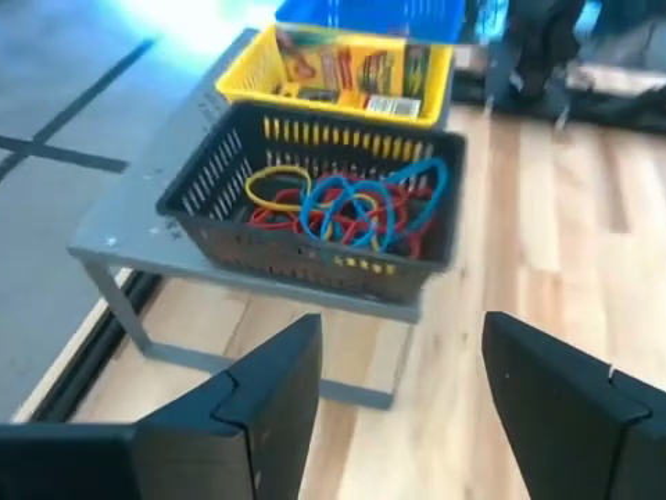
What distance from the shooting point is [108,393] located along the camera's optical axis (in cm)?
39.3

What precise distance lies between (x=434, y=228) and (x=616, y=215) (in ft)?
1.260

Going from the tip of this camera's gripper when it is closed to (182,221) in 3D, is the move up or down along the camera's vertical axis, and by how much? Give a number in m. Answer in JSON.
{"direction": "up", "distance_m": 0.035}

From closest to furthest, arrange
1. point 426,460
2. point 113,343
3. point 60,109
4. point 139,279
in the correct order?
point 426,460 → point 113,343 → point 139,279 → point 60,109

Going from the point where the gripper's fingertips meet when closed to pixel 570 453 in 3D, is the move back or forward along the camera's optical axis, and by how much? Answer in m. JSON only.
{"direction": "back", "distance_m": 0.041}

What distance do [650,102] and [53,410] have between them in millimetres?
782

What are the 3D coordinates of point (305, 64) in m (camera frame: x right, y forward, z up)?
(-0.021, 0.359, 0.147)

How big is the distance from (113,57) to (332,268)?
2.683m

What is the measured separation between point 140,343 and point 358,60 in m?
0.301

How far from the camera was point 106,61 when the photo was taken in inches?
95.05

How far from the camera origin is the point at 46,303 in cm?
146.1

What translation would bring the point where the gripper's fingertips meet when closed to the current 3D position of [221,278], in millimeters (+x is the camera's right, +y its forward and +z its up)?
(-87, 175, 2)

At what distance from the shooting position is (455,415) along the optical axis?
0.372 metres

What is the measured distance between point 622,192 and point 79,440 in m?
0.648

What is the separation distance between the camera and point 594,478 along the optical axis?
6.2cm

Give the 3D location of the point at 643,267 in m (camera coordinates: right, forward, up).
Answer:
(0.343, 0.468, -0.019)

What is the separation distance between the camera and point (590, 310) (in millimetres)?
436

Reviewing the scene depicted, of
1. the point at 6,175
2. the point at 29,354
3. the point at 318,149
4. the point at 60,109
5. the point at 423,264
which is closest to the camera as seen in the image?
the point at 423,264

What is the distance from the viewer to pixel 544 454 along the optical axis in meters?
0.076

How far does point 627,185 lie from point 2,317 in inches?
65.57

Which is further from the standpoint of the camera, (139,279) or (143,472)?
(139,279)

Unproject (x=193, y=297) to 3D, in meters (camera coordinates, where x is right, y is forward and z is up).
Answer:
(-0.137, 0.456, -0.048)

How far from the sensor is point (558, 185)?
0.555m

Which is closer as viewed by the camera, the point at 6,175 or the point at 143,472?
the point at 143,472

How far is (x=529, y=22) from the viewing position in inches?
22.61

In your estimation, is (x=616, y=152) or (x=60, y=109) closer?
(x=616, y=152)

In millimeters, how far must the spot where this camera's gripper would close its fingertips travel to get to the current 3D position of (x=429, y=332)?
330
